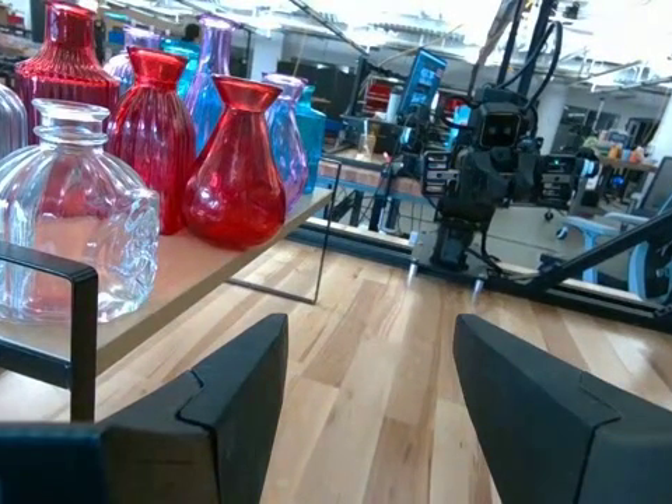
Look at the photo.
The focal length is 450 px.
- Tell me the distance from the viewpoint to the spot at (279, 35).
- Approximately 478.8 cm.
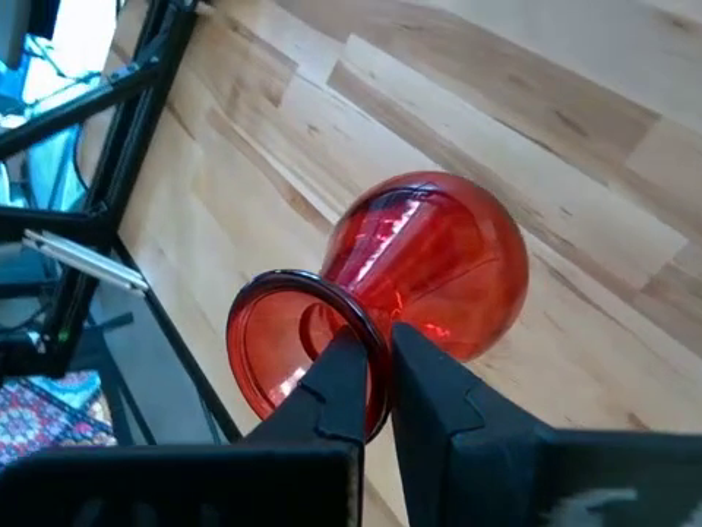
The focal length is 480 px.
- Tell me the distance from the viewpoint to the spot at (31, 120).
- Approximately 47.9 cm.
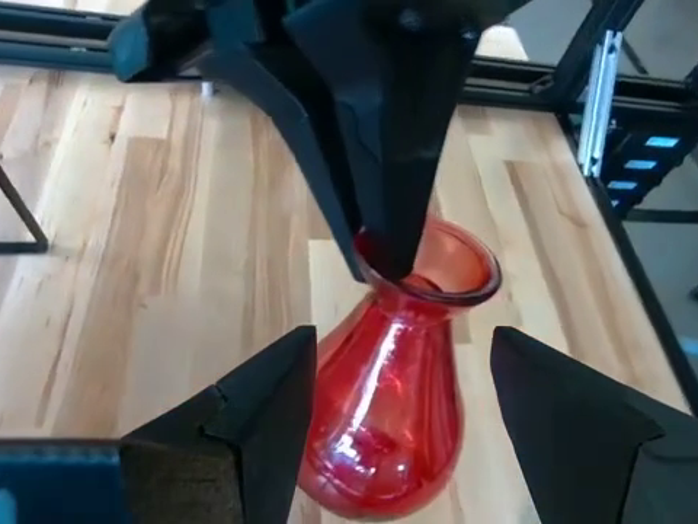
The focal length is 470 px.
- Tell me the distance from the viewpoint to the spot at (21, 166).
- Approximately 41.4 cm.
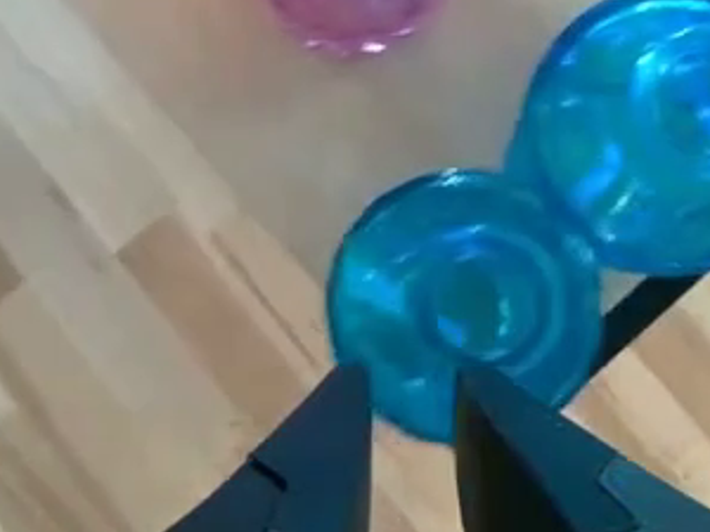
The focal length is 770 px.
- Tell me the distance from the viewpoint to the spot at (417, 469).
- Approximately 39.5 cm.
